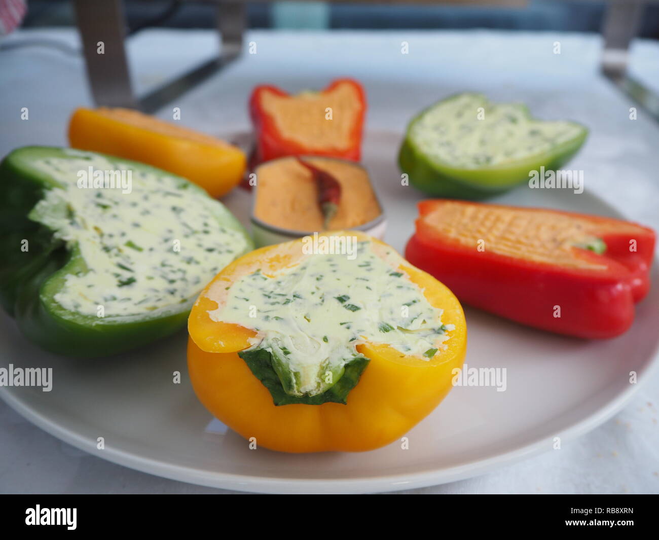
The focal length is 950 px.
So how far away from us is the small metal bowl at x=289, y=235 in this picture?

38.8 cm

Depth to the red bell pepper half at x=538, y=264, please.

35.4 cm

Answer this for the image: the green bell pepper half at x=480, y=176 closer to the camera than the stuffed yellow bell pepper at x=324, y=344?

no

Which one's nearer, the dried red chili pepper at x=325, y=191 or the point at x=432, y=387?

the point at x=432, y=387

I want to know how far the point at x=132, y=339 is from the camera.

32.8 cm

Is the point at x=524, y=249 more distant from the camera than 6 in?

yes

